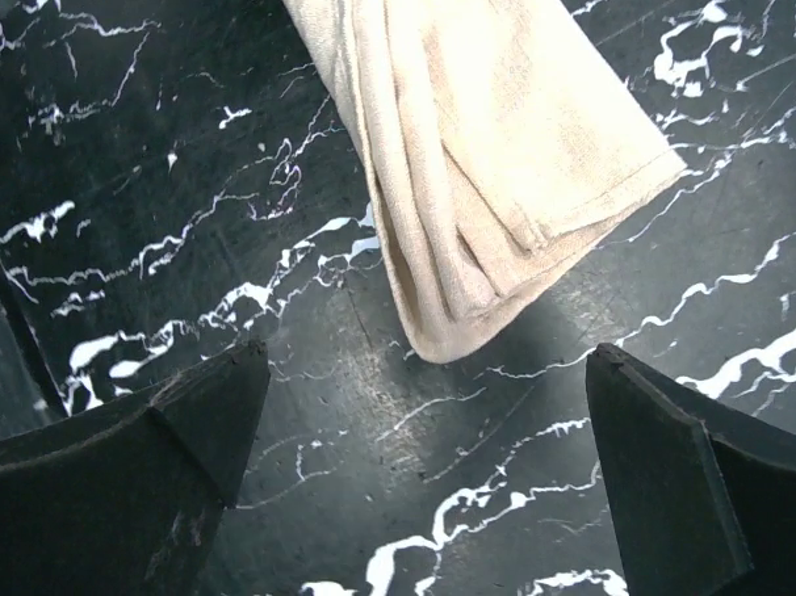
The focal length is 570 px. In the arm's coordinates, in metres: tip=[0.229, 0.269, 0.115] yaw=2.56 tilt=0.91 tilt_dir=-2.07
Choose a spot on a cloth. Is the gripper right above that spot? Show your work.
Cloth: pixel (515, 152)
Where the gripper would land: (446, 339)
Offset right in the image ≈ 0.027 m
Offset up in the image ≈ 0.075 m
Image right, in the arm's axes = (cos(yaw), sin(yaw)) = (cos(2.56), sin(2.56)) = (-0.836, 0.549)
Image up, in the arm's axes = (-sin(yaw), cos(yaw)) = (-0.549, -0.836)
Move = offset right × image right + offset up × image up = 0.027 × (-0.836, 0.549) + 0.075 × (-0.549, -0.836) = (-0.064, -0.048) m
New position = tip + move = (0.229, 0.269) + (-0.064, -0.048) = (0.165, 0.221) m
Length of the move = √((-0.064)² + (-0.048)²) = 0.080 m
Lined up (within 0.02 m)? 0.080 ≥ 0.02, so no
